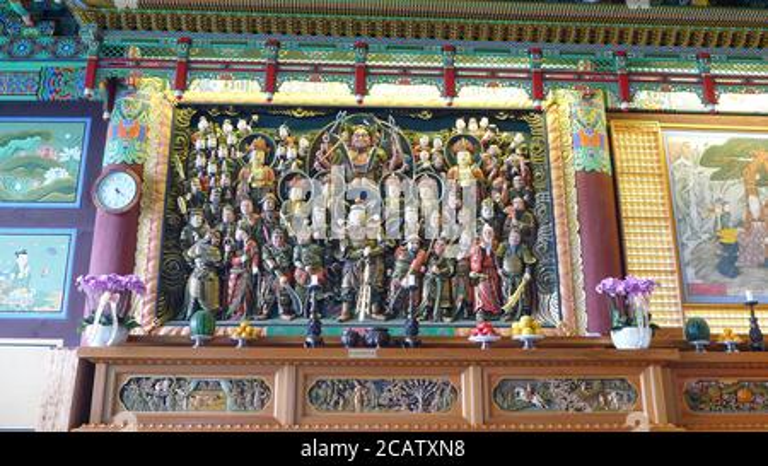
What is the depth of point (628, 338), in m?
5.211
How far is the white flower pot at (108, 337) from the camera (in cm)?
512.9
